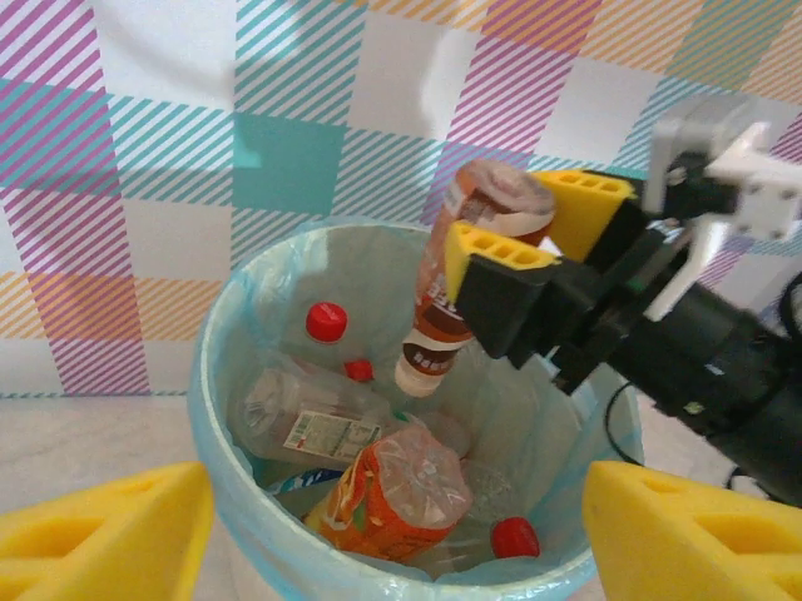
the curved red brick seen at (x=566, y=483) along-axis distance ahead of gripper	Not in view.
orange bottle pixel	(x=382, y=495)
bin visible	True.
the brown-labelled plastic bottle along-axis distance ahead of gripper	7.5 inches.
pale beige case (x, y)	Not in the image.
